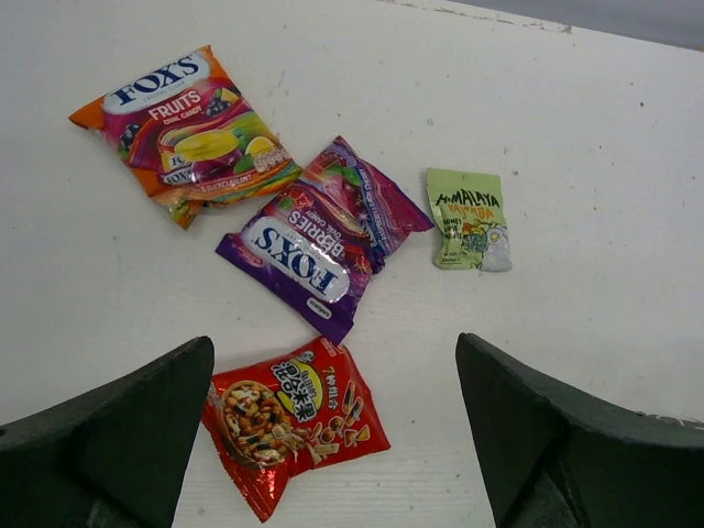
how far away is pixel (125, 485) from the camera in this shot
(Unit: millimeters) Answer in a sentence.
The distance between the lens and pixel (125, 485) is 89 mm.
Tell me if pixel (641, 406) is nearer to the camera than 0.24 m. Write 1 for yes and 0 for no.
0
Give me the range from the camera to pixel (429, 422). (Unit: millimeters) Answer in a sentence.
The z-distance from the camera to pixel (429, 422) is 390 mm.
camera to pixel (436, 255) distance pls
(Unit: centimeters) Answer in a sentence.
Pixel (436, 255) sits 42.3 cm from the camera.
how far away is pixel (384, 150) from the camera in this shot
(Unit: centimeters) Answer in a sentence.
The distance from the camera to pixel (384, 150) is 43.3 cm.
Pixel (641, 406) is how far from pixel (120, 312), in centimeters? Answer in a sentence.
As the crow flies, pixel (120, 312) to pixel (641, 406) is 51.1 cm.
